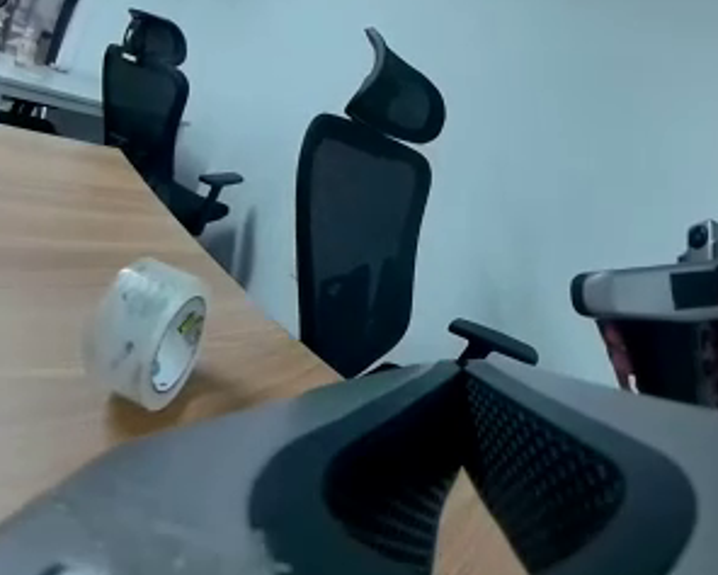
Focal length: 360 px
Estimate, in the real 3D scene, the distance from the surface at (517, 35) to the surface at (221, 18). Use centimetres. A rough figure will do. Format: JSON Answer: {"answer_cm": 195}
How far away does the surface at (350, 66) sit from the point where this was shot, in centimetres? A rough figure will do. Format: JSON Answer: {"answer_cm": 132}
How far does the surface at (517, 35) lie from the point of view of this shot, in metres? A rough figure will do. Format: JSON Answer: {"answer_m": 0.89}
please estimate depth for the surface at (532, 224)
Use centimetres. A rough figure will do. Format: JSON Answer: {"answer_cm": 97}
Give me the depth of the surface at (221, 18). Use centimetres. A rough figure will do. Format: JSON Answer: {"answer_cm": 191}
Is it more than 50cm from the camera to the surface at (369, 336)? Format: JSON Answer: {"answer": true}
